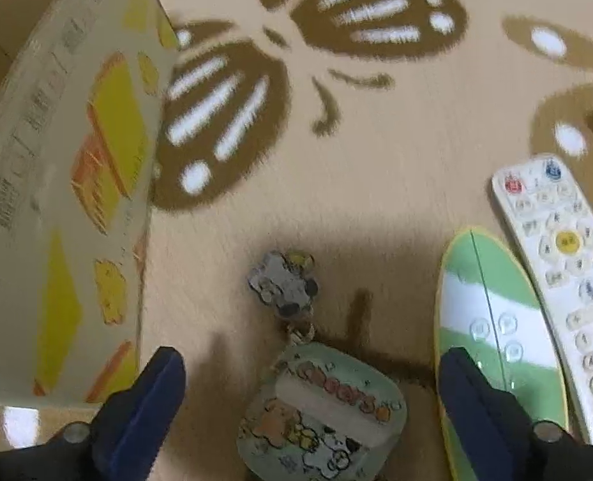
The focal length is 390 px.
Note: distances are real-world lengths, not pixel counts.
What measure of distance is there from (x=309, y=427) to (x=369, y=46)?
8.21 inches

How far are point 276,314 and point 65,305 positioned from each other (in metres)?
0.09

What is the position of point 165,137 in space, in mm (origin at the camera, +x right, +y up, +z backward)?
(-77, 60, -217)

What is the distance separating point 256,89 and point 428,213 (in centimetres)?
12.2

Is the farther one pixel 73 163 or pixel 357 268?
pixel 357 268

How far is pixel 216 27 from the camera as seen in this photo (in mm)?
250

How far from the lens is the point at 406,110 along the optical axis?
0.637 feet

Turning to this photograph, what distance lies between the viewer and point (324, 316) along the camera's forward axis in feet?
0.53

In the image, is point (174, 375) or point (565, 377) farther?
point (565, 377)

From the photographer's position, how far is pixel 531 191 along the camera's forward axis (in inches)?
5.96

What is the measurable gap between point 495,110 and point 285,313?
0.15 m

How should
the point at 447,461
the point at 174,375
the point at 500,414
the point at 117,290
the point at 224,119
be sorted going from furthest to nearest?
1. the point at 224,119
2. the point at 117,290
3. the point at 447,461
4. the point at 174,375
5. the point at 500,414

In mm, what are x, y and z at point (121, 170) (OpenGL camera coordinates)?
(-83, 34, -173)

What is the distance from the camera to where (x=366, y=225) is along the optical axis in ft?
0.57

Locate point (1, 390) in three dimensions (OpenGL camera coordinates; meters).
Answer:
(-0.088, -0.044, -0.086)

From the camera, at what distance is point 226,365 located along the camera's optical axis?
0.526ft

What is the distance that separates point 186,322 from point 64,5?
0.492 ft

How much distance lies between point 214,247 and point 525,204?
14.2cm

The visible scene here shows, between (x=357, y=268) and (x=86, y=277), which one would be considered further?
(x=357, y=268)

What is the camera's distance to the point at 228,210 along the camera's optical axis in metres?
0.19

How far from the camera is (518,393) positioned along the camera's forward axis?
0.13m

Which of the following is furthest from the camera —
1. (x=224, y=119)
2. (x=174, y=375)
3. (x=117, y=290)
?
(x=224, y=119)

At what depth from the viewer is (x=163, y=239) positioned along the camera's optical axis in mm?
191
